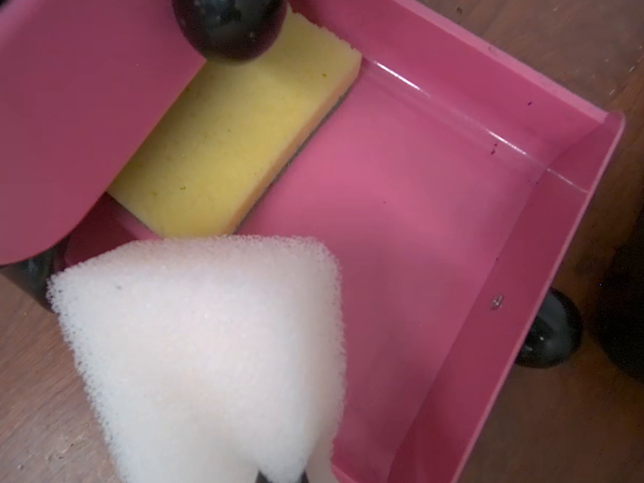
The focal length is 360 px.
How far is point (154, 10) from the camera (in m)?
0.099
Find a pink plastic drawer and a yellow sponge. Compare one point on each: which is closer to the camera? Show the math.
Pink plastic drawer: pixel (443, 179), depth ≈ 18.0 cm
Yellow sponge: pixel (245, 114), depth ≈ 16.0 cm
Comparison: 16.0 < 18.0
Closer to the camera: yellow sponge
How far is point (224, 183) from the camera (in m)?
0.155
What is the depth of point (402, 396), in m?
0.158
